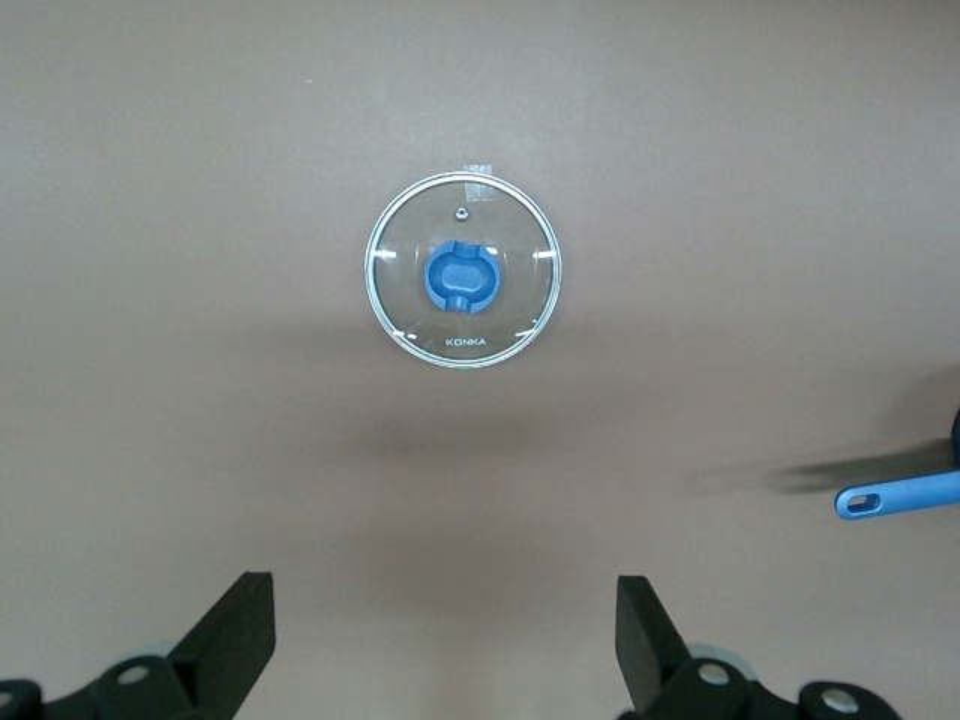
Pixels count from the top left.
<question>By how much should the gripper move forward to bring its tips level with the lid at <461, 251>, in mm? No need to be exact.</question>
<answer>Around 342 millimeters forward.</answer>
